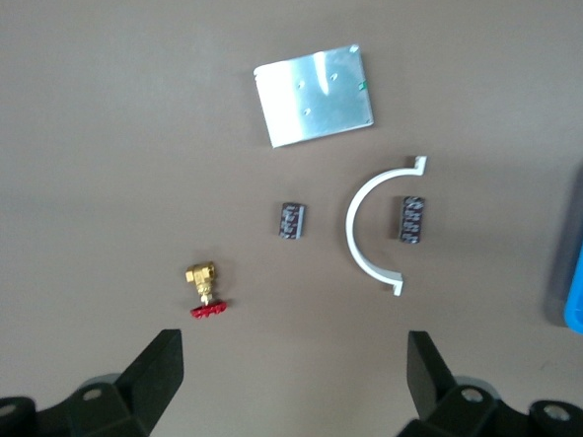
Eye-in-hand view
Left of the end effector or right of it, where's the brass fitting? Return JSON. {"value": "left"}
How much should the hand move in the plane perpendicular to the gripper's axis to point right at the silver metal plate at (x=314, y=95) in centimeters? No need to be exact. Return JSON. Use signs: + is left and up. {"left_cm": 0, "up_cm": 17}
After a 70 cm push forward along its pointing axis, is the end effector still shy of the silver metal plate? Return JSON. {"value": false}
